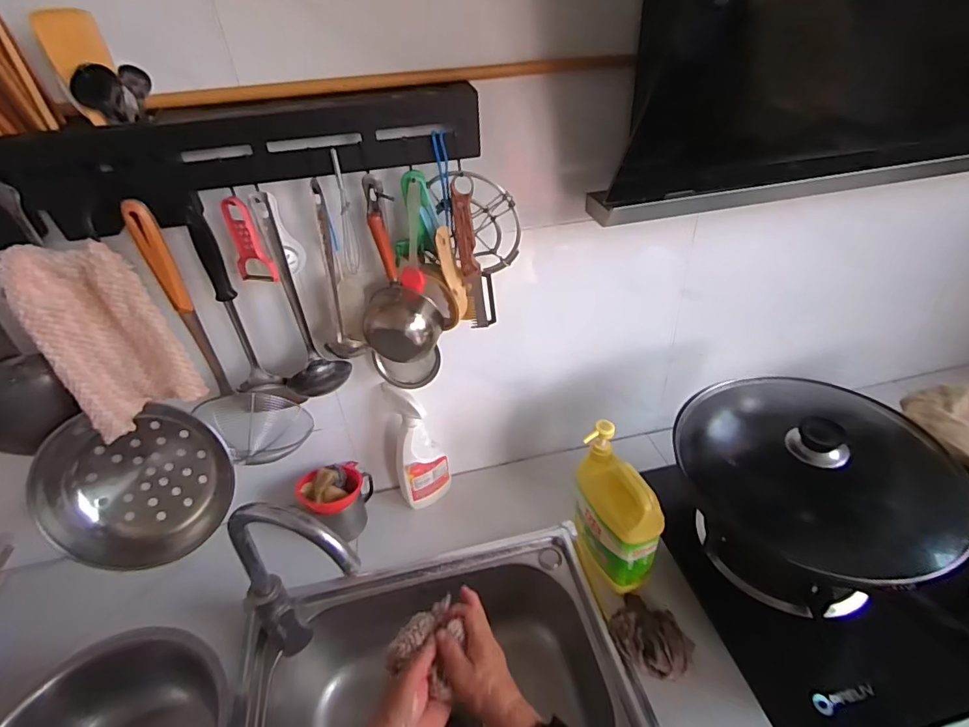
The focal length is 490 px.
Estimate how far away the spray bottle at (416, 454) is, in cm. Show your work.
Endpoints: (398, 387), (420, 508)
Real size ≈ 21.2 cm
Size in the image = √((420 - 398)² + (508 - 387)²) = 123 px
Depth = focal length · real size / size in the image = 490 · 21.2 / 123 = 84.5 cm
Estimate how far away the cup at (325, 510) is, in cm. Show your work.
Endpoints: (300, 478), (365, 527)
Real size ≈ 14.1 cm
Size in the image = √((365 - 300)² + (527 - 478)²) = 81 px
Depth = focal length · real size / size in the image = 490 · 14.1 / 81 = 85.3 cm
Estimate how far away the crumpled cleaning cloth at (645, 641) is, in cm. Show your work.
Endpoints: (612, 614), (690, 664)
Real size ≈ 13.0 cm
Size in the image = √((690 - 612)² + (664 - 614)²) = 93 px
Depth = focal length · real size / size in the image = 490 · 13.0 / 93 = 68.5 cm
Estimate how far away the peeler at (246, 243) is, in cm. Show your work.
Endpoints: (232, 194), (274, 281)
Real size ≈ 11.3 cm
Size in the image = √((274 - 232)² + (281 - 194)²) = 97 px
Depth = focal length · real size / size in the image = 490 · 11.3 / 97 = 57.1 cm
